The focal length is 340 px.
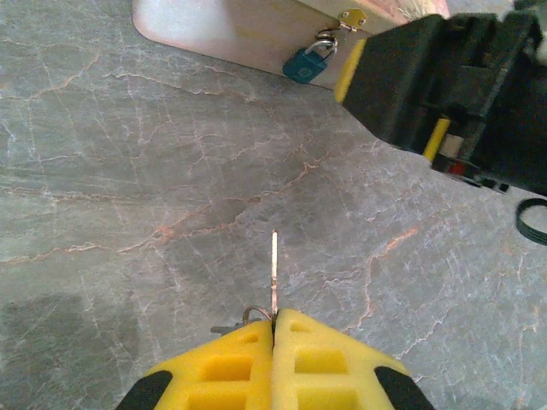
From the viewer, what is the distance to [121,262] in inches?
6.94

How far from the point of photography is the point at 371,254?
280 millimetres

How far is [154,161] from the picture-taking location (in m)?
0.20

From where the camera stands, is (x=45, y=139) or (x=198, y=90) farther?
(x=198, y=90)

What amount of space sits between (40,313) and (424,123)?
0.20 m

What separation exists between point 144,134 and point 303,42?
129mm

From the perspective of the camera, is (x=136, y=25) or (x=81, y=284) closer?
(x=81, y=284)

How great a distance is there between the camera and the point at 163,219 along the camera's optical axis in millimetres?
194

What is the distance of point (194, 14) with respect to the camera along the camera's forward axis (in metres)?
0.20

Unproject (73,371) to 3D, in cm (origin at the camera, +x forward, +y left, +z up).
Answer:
(15.3, 9.0, -7.6)

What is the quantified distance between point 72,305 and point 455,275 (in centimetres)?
33.4

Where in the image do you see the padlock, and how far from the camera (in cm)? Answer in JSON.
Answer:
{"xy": [306, 64], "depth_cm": 24.9}

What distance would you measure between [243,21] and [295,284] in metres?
0.17

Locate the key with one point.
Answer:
(274, 273)

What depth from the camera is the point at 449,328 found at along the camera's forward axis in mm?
310

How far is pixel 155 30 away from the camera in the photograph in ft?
0.69

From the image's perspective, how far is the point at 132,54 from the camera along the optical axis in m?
0.21

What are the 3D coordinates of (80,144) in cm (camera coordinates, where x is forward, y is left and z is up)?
(18.0, 10.2, 3.3)

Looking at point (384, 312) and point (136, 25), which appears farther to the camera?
point (384, 312)
